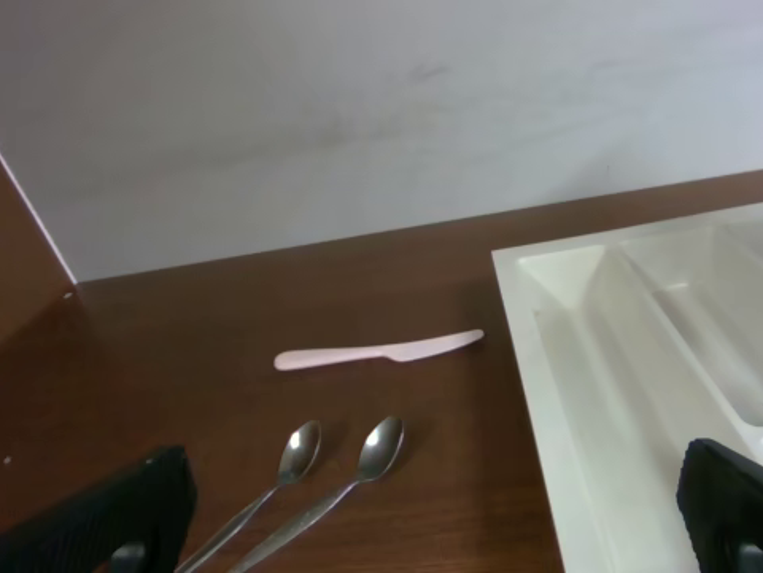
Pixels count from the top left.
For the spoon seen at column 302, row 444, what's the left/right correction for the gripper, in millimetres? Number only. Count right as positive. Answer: -89
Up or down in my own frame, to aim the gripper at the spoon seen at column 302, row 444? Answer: down
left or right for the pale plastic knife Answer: left
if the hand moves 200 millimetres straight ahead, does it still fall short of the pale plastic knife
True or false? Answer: True.
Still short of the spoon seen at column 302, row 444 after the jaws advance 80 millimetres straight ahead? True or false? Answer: True.
